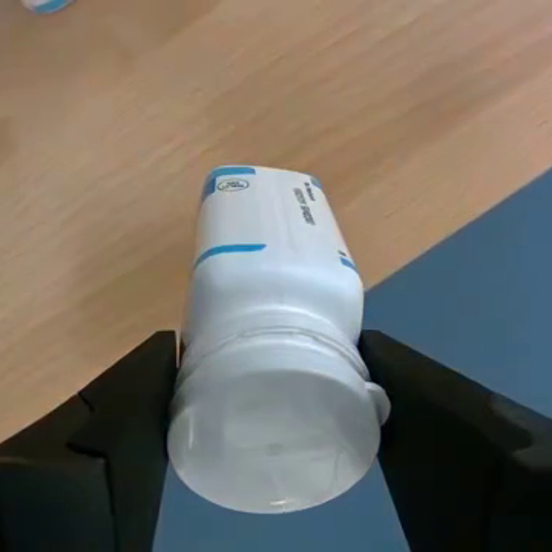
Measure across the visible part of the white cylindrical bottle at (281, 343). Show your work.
True size ≈ 3.4 cm
Endpoints: (184, 329), (357, 354)
Size in the image = √((357 - 184)² + (354 - 329)²) = 175 px
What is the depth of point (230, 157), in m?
0.19
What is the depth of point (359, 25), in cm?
18.0
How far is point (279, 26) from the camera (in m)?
0.18
